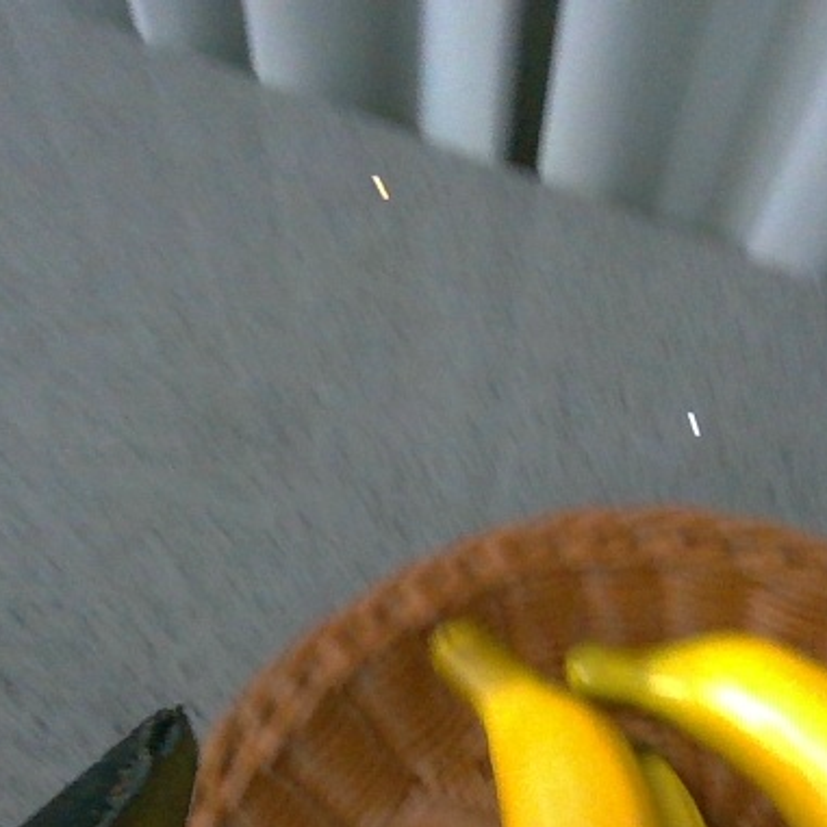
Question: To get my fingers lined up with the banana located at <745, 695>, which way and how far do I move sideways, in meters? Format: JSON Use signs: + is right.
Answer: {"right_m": 0.075}

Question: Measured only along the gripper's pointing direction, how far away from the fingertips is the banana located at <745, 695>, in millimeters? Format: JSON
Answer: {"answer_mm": 102}

